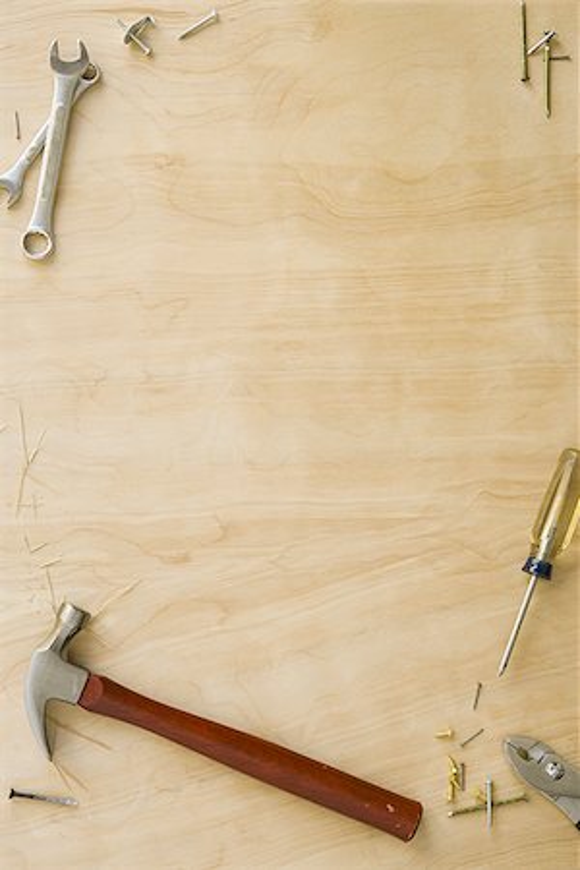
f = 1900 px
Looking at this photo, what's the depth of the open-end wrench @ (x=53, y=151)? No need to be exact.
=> ~150 centimetres
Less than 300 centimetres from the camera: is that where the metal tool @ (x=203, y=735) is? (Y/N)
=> Y
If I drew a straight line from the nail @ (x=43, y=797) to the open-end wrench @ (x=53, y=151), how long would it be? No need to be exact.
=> ~51 centimetres
